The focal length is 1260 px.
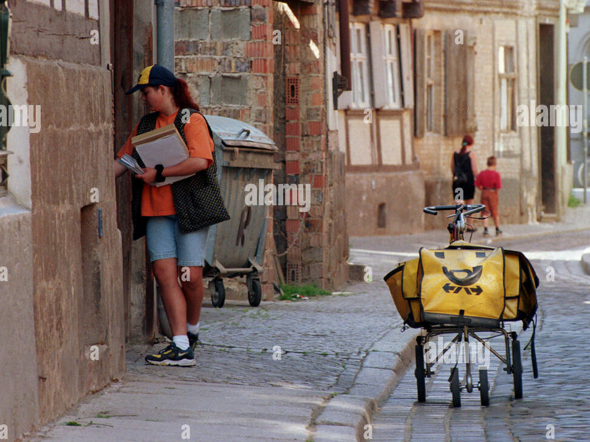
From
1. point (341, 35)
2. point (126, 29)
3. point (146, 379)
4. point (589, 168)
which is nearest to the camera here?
point (146, 379)

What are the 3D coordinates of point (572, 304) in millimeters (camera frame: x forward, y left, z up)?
(13070, -2875, -865)

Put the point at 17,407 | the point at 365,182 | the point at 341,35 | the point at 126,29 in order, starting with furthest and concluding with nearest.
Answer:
the point at 365,182, the point at 341,35, the point at 126,29, the point at 17,407

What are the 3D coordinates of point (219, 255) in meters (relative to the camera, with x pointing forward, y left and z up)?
(11.15, 0.67, -0.30)

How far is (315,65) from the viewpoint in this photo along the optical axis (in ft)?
45.3

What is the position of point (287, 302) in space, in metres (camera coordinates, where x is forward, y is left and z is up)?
(12.62, 0.08, -0.82)

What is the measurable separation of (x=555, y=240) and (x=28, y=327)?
62.4ft

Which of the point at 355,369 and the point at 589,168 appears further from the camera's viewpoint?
the point at 589,168

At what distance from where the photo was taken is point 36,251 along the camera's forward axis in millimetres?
5831

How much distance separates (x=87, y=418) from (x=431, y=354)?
3987 millimetres

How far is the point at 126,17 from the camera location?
8.81 meters

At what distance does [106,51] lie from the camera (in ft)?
24.8

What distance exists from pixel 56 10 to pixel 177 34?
587 cm

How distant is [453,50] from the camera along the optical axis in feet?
87.9

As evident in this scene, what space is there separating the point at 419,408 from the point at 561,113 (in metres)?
24.5

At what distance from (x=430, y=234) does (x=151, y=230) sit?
57.7ft

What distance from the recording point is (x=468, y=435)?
6.43 m

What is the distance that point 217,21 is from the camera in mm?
12285

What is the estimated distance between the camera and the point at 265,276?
1266cm

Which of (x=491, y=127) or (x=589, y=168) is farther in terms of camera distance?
(x=589, y=168)

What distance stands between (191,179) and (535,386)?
2.53 meters

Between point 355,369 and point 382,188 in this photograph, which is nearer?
point 355,369

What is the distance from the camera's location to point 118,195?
8477mm
